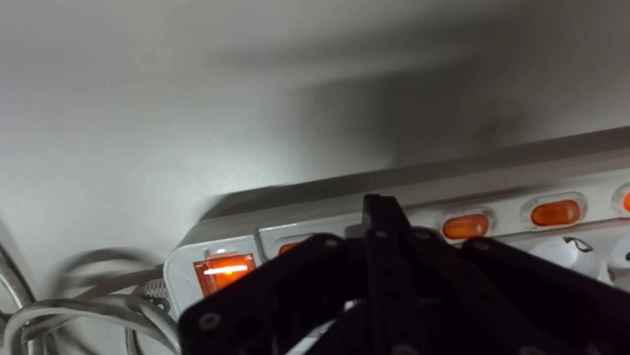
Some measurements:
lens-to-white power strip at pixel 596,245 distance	17.4 centimeters
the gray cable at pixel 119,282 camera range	24.0 centimeters
